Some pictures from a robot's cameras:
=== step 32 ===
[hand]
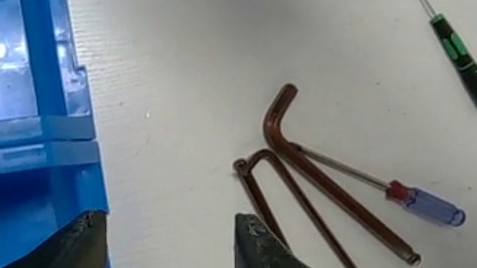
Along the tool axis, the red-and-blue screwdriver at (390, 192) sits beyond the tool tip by 7.3 inches.
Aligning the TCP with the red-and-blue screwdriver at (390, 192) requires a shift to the right.
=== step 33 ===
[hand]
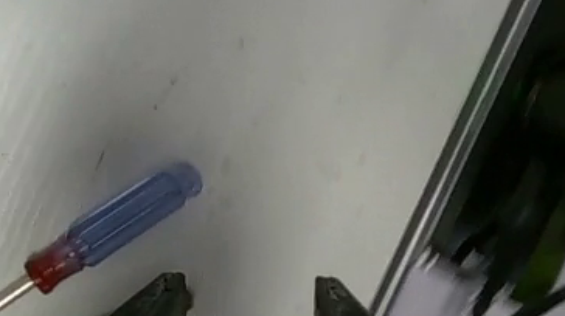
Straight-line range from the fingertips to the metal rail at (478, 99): 8.4 inches.
